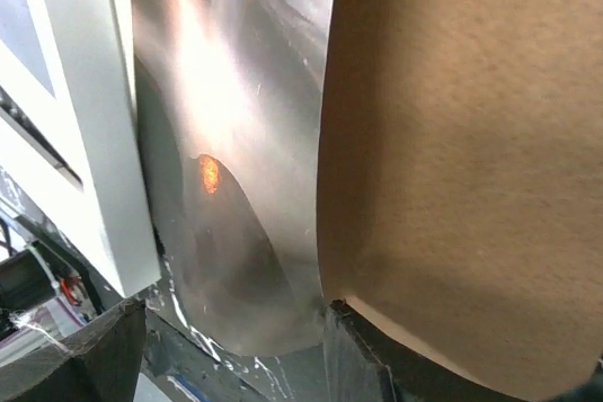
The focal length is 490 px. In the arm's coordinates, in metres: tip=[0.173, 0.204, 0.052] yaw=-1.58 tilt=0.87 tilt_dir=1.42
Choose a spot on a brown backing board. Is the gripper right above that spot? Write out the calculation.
Brown backing board: pixel (523, 88)
Going straight down, the gripper lands at: (291, 269)
Error right in the image ≈ 0.045 m
Error up in the image ≈ 0.076 m
Image right, in the arm's axes = (cos(yaw), sin(yaw)) = (cos(-1.58), sin(-1.58)) = (-0.009, -1.000)
Image up, in the arm's axes = (-sin(yaw), cos(yaw)) = (1.000, -0.009)
Move = error right × image right + error up × image up = 0.045 × (-0.009, -1.000) + 0.076 × (1.000, -0.009) = (0.076, -0.046) m
Target = tip + move = (0.173, 0.204) + (0.076, -0.046) = (0.249, 0.158) m
Length of the move = √(0.076² + (-0.046)²) = 0.089 m
Lined up (within 0.02 m)? 0.089 ≥ 0.02, so no
